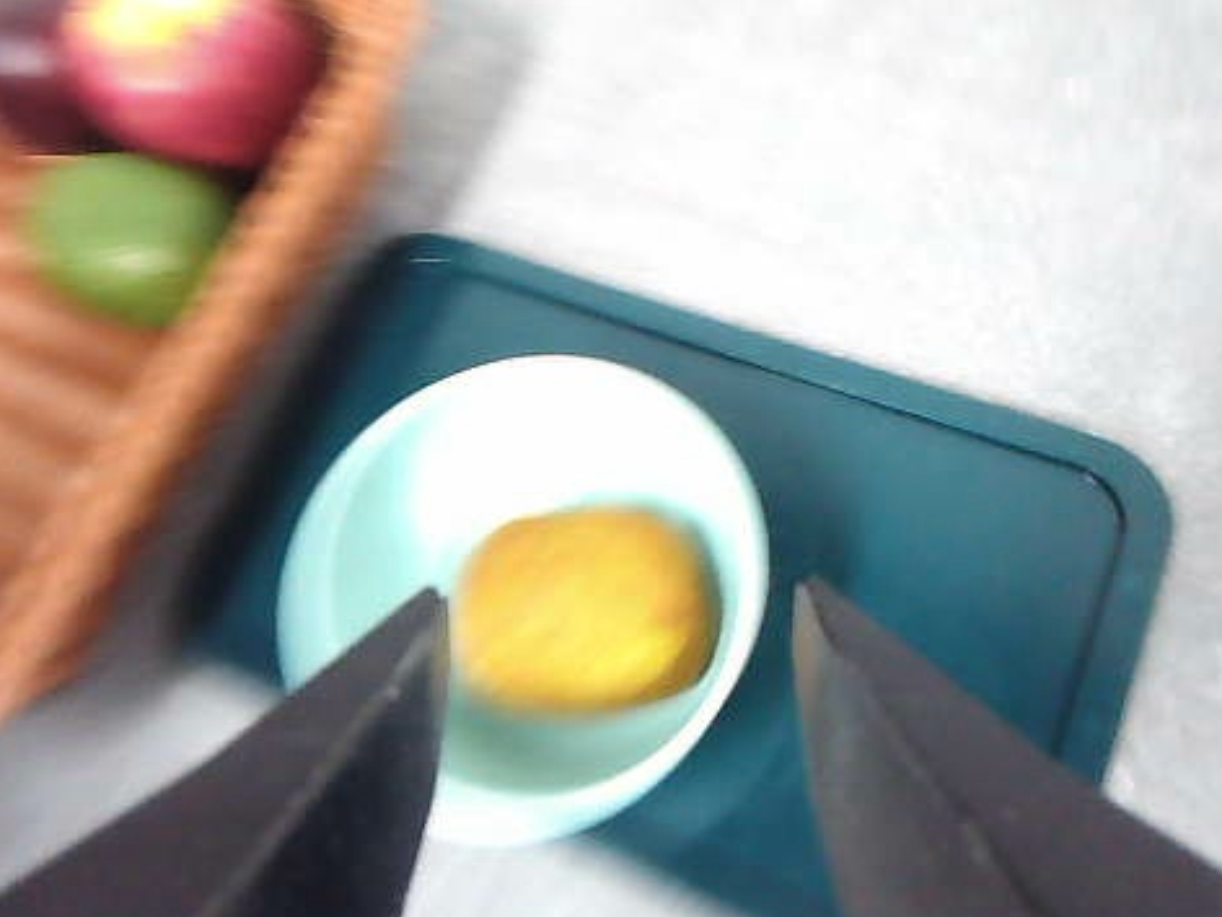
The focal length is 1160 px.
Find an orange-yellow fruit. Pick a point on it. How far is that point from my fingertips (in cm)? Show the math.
Where the fingertips would meet: pixel (625, 624), depth ≈ 12.3 cm
Orange-yellow fruit: pixel (583, 610), depth ≈ 29.8 cm
Forward = object depth − fingertip depth = 29.8 − 12.3 = 17.5 cm
Right of the fingertips ≈ -0.9 cm
Down from the fingertips ≈ 3.8 cm
Total distance = √(forward² + right² + down²) = √(17.5² + (-0.9)² + 3.8²) = 17.9 cm
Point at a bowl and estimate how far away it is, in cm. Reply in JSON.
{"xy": [392, 555], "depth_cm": 32.7}
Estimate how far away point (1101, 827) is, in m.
0.076
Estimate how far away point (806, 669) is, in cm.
11.2
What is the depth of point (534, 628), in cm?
30.0
